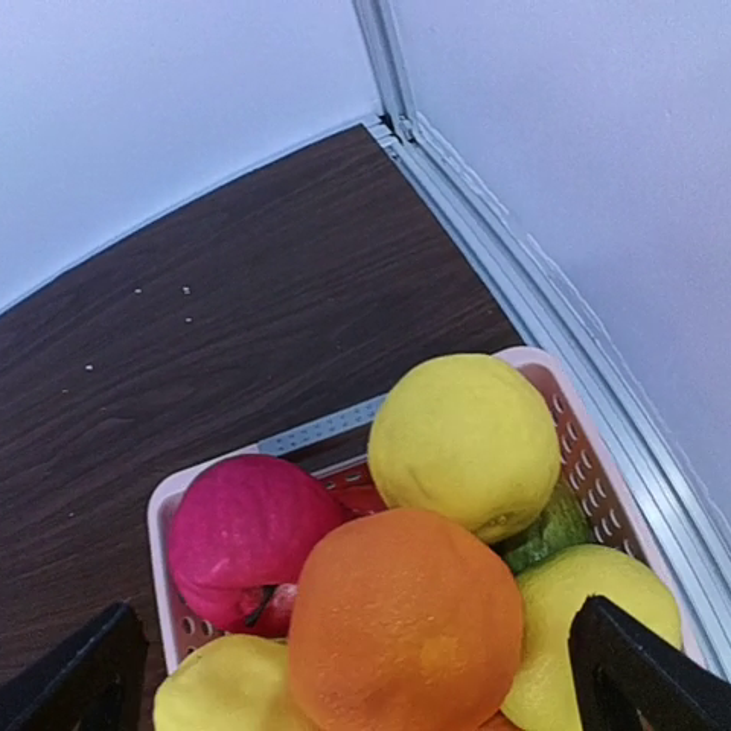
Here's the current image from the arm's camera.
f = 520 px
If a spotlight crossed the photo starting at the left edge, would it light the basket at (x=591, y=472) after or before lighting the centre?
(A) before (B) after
(B) after
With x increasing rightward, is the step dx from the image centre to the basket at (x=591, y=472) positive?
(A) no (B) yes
(B) yes
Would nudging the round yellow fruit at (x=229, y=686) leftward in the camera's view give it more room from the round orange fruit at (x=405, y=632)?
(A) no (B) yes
(B) yes
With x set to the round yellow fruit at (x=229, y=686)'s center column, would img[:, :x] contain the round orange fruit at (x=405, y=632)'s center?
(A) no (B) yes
(A) no
